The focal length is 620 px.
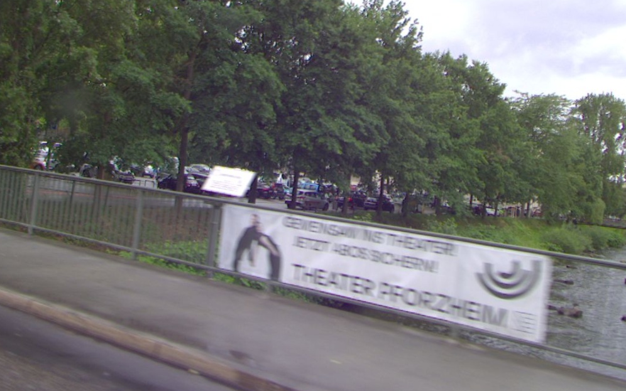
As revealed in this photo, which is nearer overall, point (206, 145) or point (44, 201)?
point (44, 201)

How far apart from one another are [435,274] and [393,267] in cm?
48

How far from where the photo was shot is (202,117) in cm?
2648

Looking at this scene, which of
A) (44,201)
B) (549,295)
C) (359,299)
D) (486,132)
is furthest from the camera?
(486,132)

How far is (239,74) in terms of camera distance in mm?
30220

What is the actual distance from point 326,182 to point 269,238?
88.5 feet

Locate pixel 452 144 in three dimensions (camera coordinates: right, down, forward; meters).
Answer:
(11.51, -4.05, 50.68)

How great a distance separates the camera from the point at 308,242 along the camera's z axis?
7.17 m

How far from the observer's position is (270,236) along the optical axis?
294 inches

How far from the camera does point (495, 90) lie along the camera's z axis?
194ft

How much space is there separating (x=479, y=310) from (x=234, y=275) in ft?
10.1

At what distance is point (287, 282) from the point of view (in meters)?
7.32

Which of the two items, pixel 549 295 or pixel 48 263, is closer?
pixel 549 295

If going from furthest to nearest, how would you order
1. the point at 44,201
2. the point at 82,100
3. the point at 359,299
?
the point at 82,100, the point at 44,201, the point at 359,299

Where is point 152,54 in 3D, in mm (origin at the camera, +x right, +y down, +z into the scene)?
(-6466, -5485, 25144)

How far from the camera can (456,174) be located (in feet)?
165

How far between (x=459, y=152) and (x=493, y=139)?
7.41 m

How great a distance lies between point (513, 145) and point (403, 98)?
122 feet

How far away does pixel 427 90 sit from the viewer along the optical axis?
147ft

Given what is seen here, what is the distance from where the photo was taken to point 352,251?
6.87 m

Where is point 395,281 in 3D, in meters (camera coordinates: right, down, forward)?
(0.88, 0.88, 6.61)

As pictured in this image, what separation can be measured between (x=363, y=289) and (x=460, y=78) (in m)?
53.1

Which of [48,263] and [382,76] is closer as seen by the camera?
[48,263]
